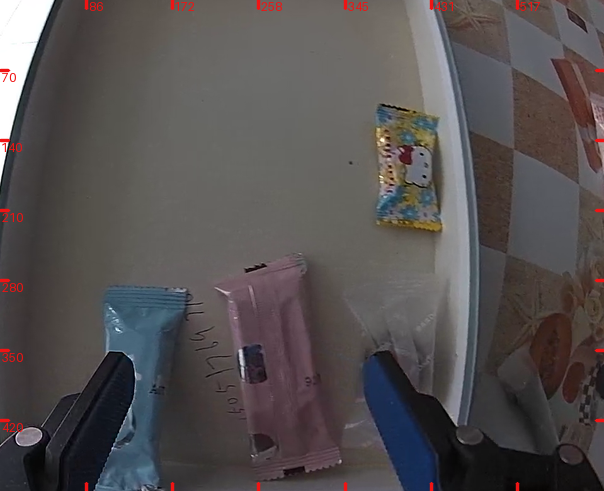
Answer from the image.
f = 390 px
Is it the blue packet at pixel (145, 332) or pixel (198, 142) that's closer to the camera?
The blue packet at pixel (145, 332).
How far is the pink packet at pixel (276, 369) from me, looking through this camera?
148 mm.
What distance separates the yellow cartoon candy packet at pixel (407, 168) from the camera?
175 mm.
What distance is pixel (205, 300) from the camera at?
160 mm.
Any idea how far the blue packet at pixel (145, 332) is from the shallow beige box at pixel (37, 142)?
103 mm.
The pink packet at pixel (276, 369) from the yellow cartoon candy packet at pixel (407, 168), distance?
107 mm.
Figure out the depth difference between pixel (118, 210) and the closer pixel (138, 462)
41 mm.
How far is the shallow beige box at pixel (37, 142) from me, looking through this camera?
145 mm.
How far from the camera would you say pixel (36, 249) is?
149 mm.
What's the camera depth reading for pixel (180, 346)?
155 mm.
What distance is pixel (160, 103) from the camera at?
169 mm.
